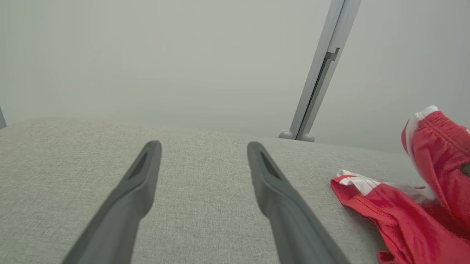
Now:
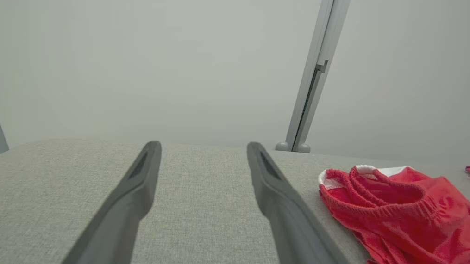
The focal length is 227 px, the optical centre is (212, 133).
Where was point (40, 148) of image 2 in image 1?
[38, 126]
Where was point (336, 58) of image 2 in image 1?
[347, 48]
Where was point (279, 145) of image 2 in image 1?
[283, 134]
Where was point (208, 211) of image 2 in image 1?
[214, 195]
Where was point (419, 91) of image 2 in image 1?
[430, 84]
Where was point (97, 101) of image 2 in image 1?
[99, 81]
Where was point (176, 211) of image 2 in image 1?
[181, 194]
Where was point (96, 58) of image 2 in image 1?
[97, 36]
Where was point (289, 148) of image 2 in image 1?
[293, 137]
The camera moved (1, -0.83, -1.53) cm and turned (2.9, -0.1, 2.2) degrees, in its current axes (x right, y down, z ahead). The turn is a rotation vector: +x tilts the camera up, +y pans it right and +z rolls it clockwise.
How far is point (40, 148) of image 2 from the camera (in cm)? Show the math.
In image 1: (38, 126)
Lens distortion: small
With the camera's turn undone = (38, 126) rotated by (-2.9, 0.1, -2.2) degrees = (39, 144)
Disparity in y = 144 - 148 = -4 px, too small to triangulate
Estimated depth ~ 38.0 cm
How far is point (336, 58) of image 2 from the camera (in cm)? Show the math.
In image 1: (347, 48)
Lens distortion: small
With the camera's turn undone = (347, 48) rotated by (-2.9, 0.1, -2.2) degrees = (342, 56)
Disparity in x = 342 - 336 = 6 px, too small to triangulate
Estimated depth ~ 60.1 cm
